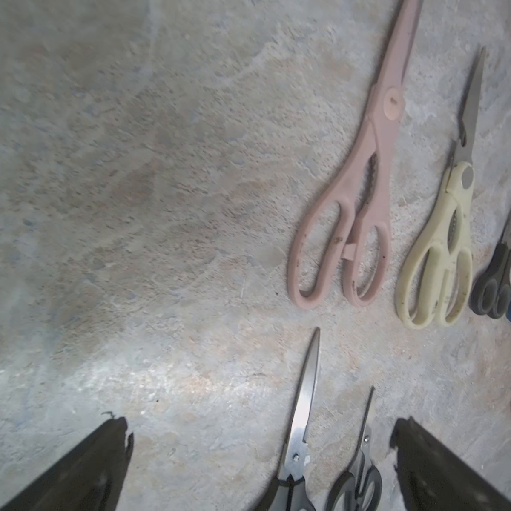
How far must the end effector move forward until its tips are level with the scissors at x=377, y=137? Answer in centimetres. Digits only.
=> 12.0
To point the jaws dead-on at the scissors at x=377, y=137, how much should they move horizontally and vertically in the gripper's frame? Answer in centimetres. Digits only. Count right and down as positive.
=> [+6.7, -7.6]
